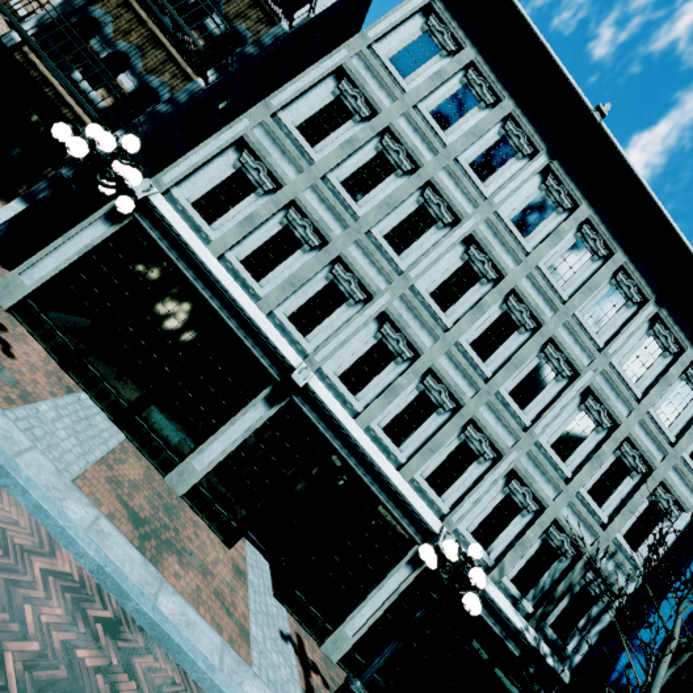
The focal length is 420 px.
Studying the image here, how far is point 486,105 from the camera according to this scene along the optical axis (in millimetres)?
10788

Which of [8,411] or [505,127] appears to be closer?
[8,411]

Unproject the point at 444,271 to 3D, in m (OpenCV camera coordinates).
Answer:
(2.38, -1.88, 10.41)

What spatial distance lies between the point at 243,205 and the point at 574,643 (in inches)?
530

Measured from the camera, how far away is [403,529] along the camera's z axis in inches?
389

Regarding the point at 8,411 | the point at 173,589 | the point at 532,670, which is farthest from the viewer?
the point at 532,670

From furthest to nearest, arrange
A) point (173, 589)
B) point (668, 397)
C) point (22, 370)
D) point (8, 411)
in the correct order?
point (668, 397), point (22, 370), point (173, 589), point (8, 411)

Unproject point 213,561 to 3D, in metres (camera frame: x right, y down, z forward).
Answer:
(-2.49, 3.96, 7.82)

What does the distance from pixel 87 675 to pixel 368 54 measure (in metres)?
12.0

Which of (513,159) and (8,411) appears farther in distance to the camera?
(513,159)

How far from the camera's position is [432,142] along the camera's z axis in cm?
1016

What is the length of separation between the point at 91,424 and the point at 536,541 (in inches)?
415

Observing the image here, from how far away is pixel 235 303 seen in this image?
8.72 meters

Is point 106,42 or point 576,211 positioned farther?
point 576,211

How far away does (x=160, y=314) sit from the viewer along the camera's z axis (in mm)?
8679

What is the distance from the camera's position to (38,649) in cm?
360

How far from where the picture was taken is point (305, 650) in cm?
854

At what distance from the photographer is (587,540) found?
11164 millimetres

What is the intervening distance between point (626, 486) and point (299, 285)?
10.1 m

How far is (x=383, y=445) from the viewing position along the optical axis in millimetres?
9941

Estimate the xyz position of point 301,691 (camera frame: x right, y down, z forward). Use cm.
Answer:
(-76, 559, 703)

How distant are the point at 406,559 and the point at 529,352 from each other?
5.78 metres

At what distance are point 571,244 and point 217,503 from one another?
1085cm
